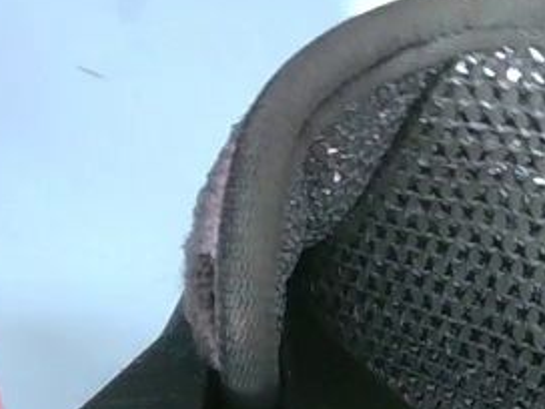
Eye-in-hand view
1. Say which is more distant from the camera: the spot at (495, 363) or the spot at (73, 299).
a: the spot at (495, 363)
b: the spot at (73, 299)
b: the spot at (73, 299)
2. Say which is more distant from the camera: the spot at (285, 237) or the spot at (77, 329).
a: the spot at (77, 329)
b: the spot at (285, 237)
a: the spot at (77, 329)
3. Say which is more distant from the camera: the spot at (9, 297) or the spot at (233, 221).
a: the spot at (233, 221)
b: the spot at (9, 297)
b: the spot at (9, 297)
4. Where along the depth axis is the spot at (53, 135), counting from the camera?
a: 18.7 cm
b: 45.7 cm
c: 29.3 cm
a: 18.7 cm
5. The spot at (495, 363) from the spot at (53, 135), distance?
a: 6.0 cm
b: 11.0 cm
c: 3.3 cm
b: 11.0 cm
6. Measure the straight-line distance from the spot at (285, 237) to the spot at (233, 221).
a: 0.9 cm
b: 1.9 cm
a: 0.9 cm
